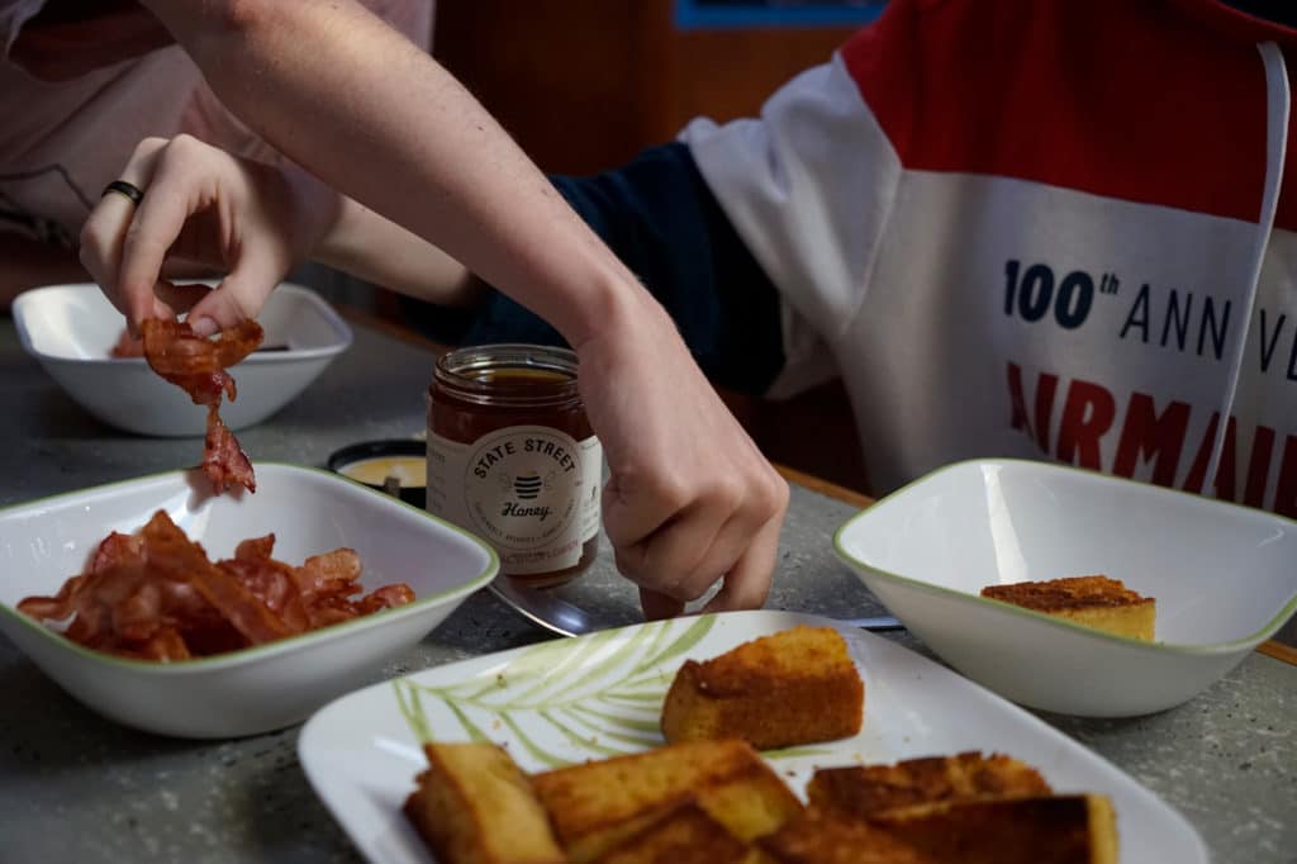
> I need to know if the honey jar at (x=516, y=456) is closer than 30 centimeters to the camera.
No
